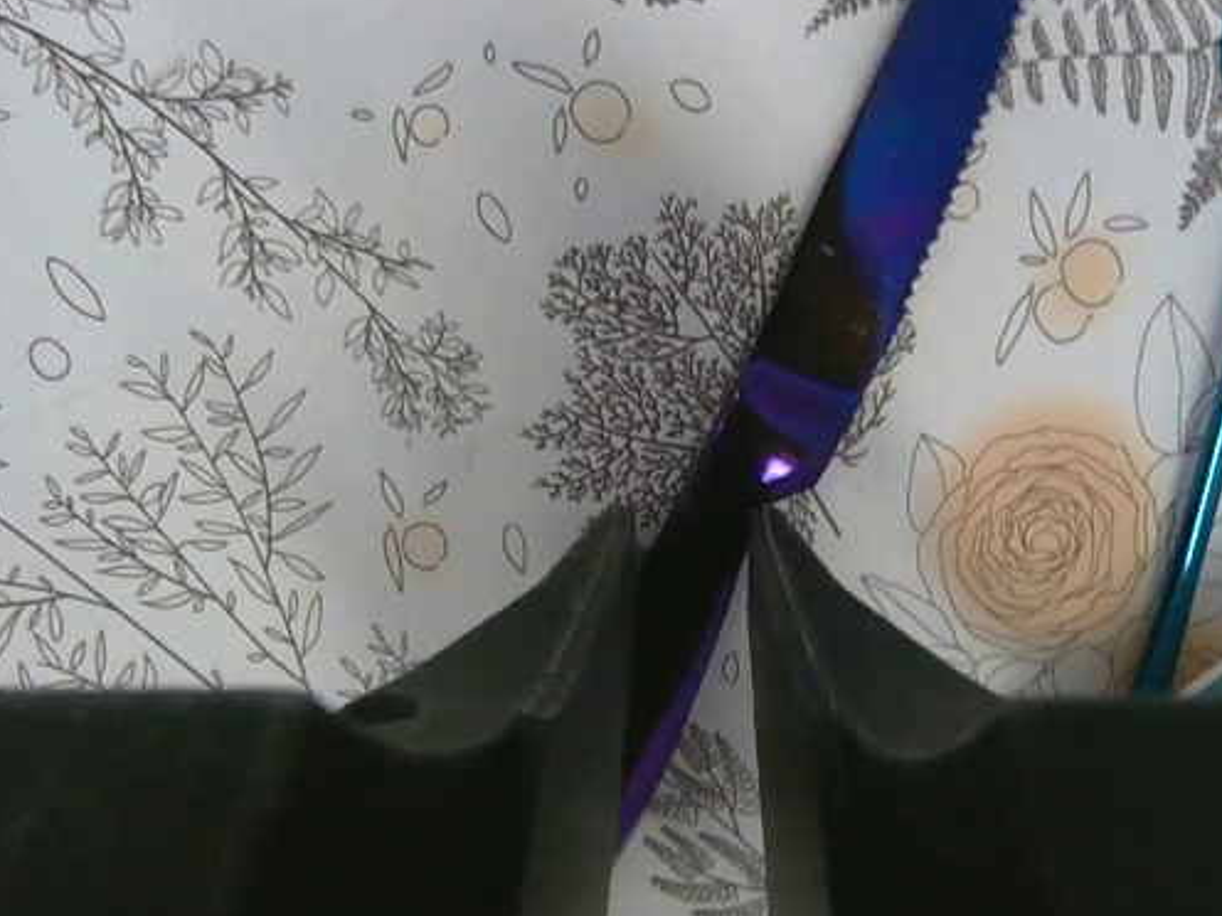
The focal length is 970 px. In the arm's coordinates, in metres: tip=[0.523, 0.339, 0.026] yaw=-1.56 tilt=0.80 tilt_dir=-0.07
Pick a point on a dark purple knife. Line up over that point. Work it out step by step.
Dark purple knife: pixel (883, 198)
Spot straight below the gripper: (690, 525)
Error right in the picture ≈ 0.030 m
Error up in the picture ≈ 0.051 m
Picture right, in the arm's axes = (cos(yaw), sin(yaw)) = (cos(-1.56), sin(-1.56)) = (0.011, -1.000)
Picture up, in the arm's axes = (-sin(yaw), cos(yaw)) = (1.000, 0.011)
Move = error right × picture right + error up × picture up = 0.030 × (0.011, -1.000) + 0.051 × (1.000, 0.011) = (0.051, -0.029) m
Goal = tip + move = (0.523, 0.339) + (0.051, -0.029) = (0.574, 0.310) m
Distance to move = √(0.051² + (-0.029)²) = 0.059 m
Already lined up (within 0.02 m)? 0.059 ≥ 0.02, so no
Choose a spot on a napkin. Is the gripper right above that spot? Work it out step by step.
Napkin: pixel (373, 148)
Spot straight below the gripper: (690, 525)
Error right in the picture ≈ -0.047 m
Error up in the picture ≈ 0.058 m
Picture right, in the arm's axes = (cos(yaw), sin(yaw)) = (cos(-1.56), sin(-1.56)) = (0.011, -1.000)
Picture up, in the arm's axes = (-sin(yaw), cos(yaw)) = (1.000, 0.011)
Move = error right × picture right + error up × picture up = -0.047 × (0.011, -1.000) + 0.058 × (1.000, 0.011) = (0.057, 0.048) m
Goal = tip + move = (0.523, 0.339) + (0.057, 0.048) = (0.580, 0.387) m
Distance to move = √(0.057² + 0.048²) = 0.075 m
Lined up (within 0.02 m)? 0.075 ≥ 0.02, so no
